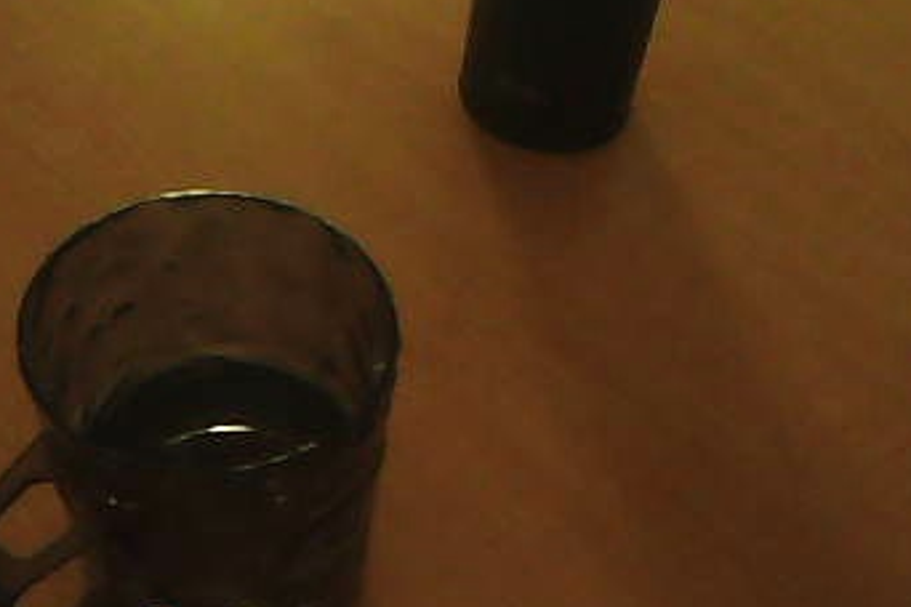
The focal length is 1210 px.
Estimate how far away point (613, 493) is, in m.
0.35
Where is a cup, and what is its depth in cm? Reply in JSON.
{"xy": [209, 339], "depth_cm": 30.5}
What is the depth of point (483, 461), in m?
0.35
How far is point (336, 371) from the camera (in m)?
0.30
